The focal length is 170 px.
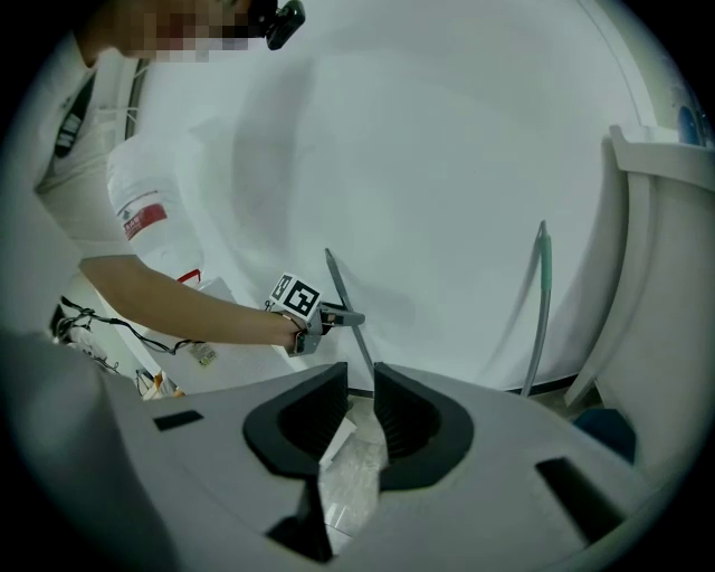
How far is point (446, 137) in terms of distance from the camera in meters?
0.207

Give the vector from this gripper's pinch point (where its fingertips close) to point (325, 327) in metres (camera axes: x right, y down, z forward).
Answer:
(-0.068, 0.048, 0.261)

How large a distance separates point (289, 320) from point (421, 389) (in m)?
0.295

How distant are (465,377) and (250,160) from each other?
2.996 feet

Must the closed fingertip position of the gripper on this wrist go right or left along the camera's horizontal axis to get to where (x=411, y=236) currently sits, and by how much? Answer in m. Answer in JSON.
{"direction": "right", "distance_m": 0.110}

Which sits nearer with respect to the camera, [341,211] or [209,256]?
[341,211]

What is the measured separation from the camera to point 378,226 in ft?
1.079

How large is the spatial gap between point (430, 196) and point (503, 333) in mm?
384

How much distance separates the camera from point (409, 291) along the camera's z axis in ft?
1.258

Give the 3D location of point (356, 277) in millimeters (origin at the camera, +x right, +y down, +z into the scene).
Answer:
(-5, -13, 413)

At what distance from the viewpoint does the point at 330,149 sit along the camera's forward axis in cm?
27.5

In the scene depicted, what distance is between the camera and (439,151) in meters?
0.222

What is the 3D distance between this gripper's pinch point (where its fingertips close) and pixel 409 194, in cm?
28.9

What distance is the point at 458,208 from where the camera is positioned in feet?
0.852

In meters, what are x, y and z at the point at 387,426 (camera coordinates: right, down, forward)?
(0.017, 0.089, 0.086)

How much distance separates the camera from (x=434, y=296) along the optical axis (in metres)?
0.369

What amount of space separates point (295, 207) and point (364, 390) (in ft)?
2.713

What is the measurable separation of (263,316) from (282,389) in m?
0.262

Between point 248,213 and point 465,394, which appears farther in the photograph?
point 248,213

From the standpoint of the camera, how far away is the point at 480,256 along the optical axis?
0.286m

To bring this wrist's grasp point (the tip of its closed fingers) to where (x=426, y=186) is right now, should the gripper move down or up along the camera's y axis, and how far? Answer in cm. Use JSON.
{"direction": "up", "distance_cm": 22.2}

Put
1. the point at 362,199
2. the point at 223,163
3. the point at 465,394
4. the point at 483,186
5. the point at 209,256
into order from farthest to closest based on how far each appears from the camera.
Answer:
the point at 209,256, the point at 223,163, the point at 362,199, the point at 483,186, the point at 465,394

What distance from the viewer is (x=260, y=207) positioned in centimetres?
39.7

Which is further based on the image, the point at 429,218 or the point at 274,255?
the point at 274,255

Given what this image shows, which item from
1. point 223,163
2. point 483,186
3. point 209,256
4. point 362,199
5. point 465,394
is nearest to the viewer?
point 465,394

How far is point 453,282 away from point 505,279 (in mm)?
114

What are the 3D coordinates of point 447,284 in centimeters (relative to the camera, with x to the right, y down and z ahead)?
(19.1, 0.3, 34.2)
